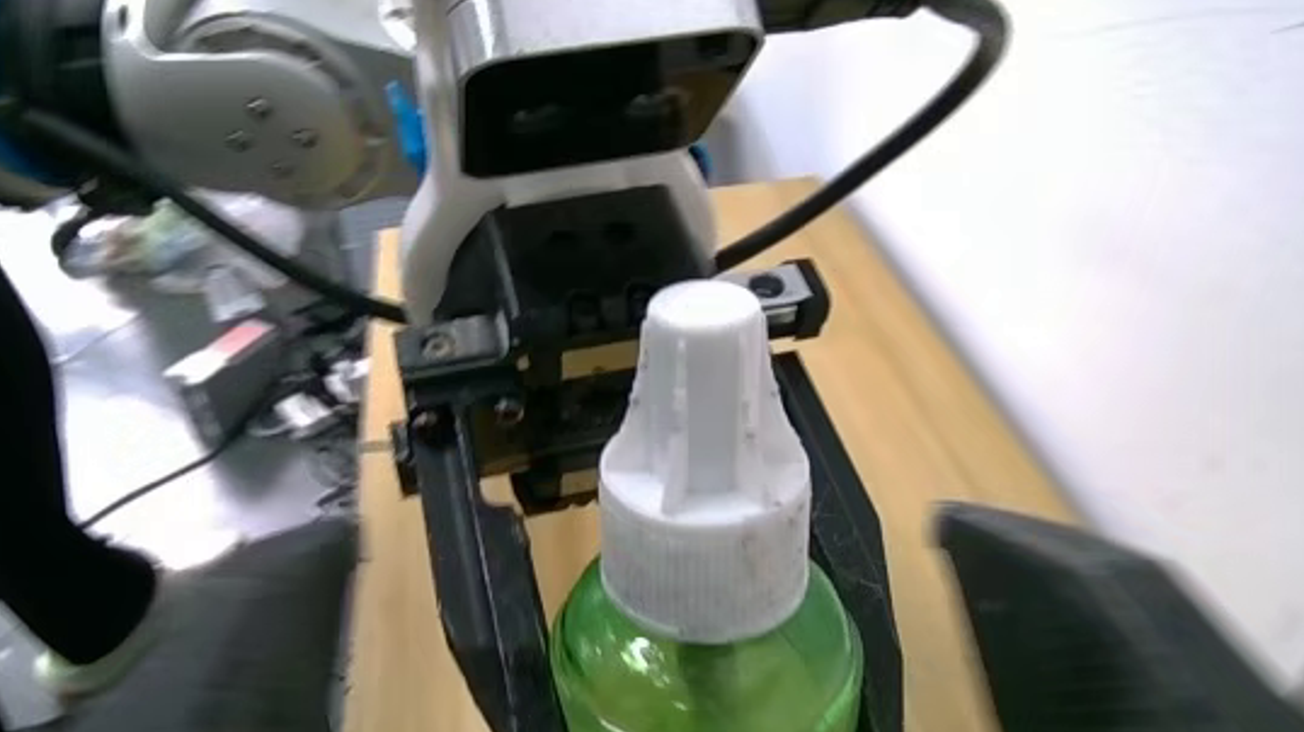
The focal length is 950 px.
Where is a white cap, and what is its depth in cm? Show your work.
Position in the image: (704, 469)
Edges: (704, 282), (704, 641)
Apparent size = 641 - 282 = 359 px
Physical size: about 4.1 cm
Distance from the camera = focal length * physical size / apparent size = 950 * 4.1 / 359 = 10.8 cm
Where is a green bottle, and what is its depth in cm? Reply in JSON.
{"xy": [704, 648], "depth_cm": 11.2}
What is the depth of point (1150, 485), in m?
0.40
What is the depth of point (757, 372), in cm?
9.8
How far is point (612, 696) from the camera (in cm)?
12.0
